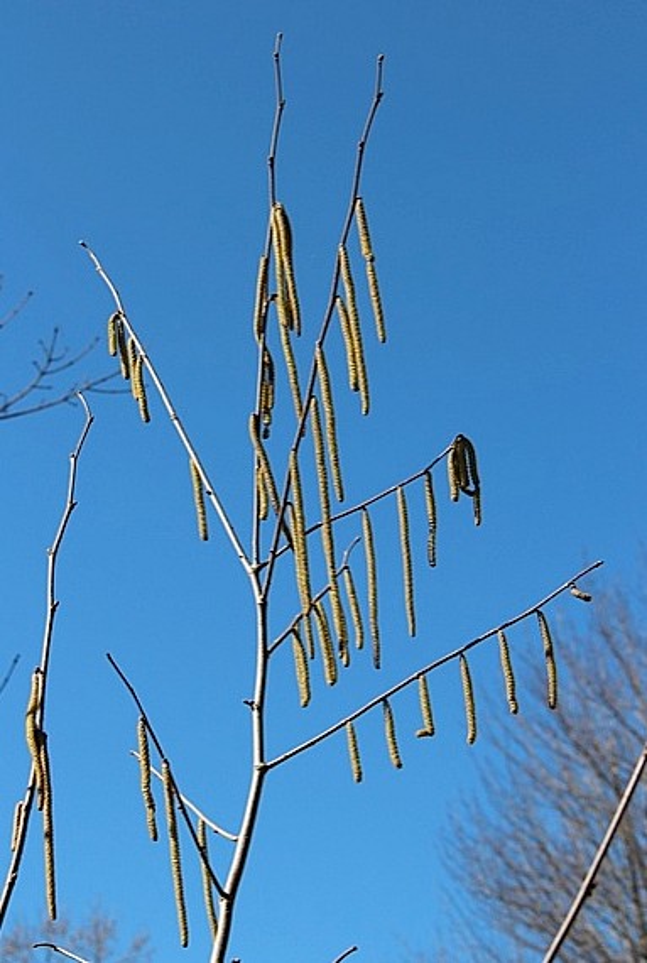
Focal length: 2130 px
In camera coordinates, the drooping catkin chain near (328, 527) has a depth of 87.9 centimeters.
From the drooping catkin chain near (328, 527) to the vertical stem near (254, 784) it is 11.0 centimeters.
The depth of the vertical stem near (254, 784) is 88.1 centimeters.
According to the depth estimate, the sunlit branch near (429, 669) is 94.3 centimeters from the camera.
